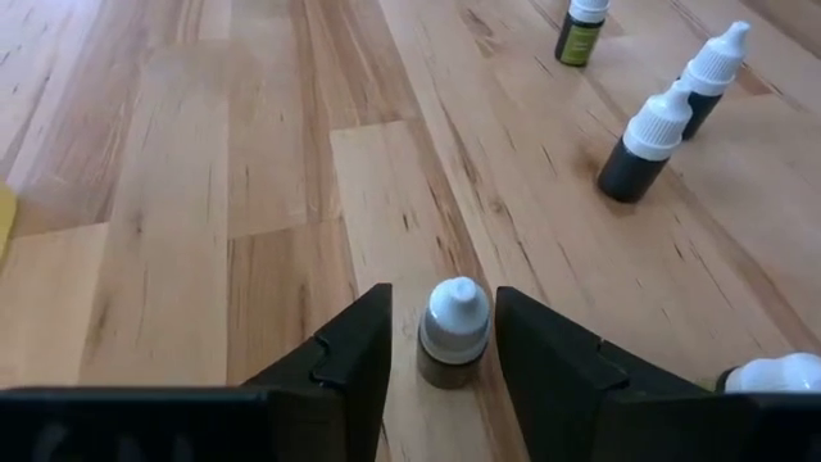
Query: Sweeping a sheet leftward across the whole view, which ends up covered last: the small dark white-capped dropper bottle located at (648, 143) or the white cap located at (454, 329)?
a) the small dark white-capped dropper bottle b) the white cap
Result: b
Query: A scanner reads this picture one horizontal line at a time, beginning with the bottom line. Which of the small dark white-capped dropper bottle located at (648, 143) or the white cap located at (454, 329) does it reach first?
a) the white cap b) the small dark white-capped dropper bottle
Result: a
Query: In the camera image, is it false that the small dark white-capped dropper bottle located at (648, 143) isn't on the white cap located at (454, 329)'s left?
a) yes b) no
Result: b
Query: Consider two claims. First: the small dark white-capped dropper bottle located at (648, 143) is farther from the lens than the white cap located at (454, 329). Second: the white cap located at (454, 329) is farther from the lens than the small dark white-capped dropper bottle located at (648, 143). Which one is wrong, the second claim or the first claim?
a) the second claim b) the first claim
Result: a
